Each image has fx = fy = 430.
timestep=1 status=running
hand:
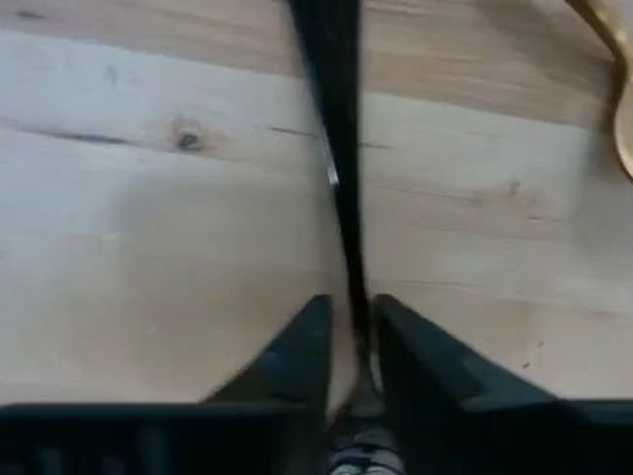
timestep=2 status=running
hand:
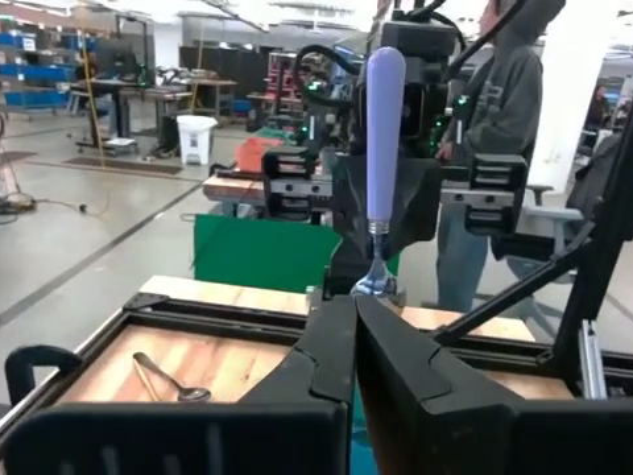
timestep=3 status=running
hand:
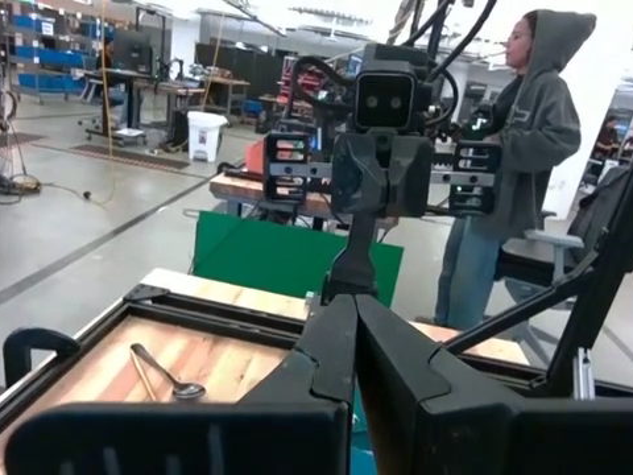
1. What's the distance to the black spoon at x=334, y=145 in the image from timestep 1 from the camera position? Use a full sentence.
In camera coordinates, the black spoon at x=334, y=145 in the image from timestep 1 has a depth of 8.0 centimeters.
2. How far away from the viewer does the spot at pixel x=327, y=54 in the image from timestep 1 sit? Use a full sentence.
The picture puts the spot at pixel x=327, y=54 in the image from timestep 1 at a depth of 7.5 centimeters.
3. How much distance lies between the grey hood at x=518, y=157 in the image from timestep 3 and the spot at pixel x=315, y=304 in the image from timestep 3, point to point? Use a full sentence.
The 3D distance between the grey hood at x=518, y=157 in the image from timestep 3 and the spot at pixel x=315, y=304 in the image from timestep 3 comes to 118.4 centimeters.
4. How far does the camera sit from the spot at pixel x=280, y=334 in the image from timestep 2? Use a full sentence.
The camera sees the spot at pixel x=280, y=334 in the image from timestep 2 at a depth of 71.6 centimeters.
